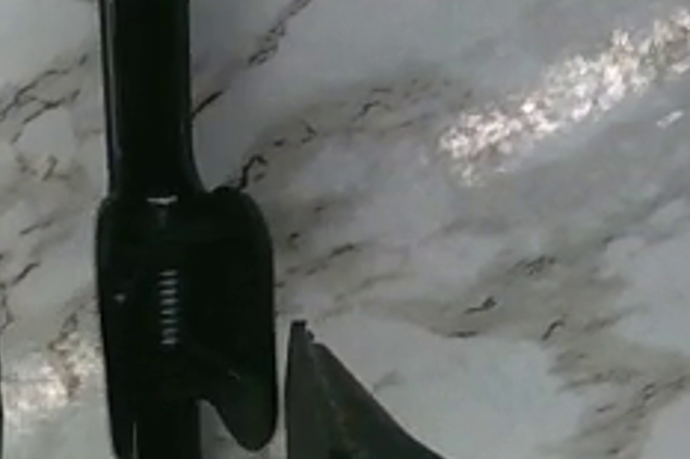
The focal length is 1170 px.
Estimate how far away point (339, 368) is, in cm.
13.6
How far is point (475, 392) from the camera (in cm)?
19.2
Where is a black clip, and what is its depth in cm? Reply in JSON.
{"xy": [188, 267], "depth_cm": 16.3}
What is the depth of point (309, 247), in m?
0.19
